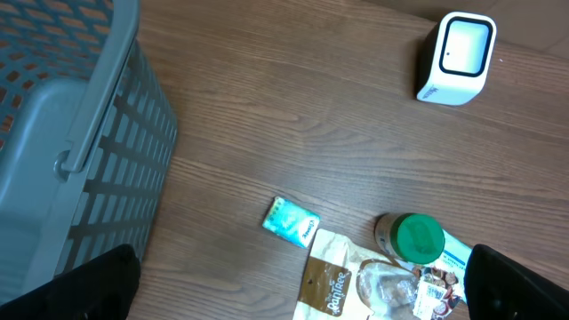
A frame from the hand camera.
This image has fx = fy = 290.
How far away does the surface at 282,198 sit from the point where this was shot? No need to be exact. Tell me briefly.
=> Roughly 43 cm from the viewpoint.
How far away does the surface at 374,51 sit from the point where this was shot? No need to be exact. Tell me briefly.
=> Roughly 52 cm from the viewpoint.
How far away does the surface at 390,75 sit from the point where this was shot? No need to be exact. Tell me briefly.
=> Roughly 51 cm from the viewpoint.
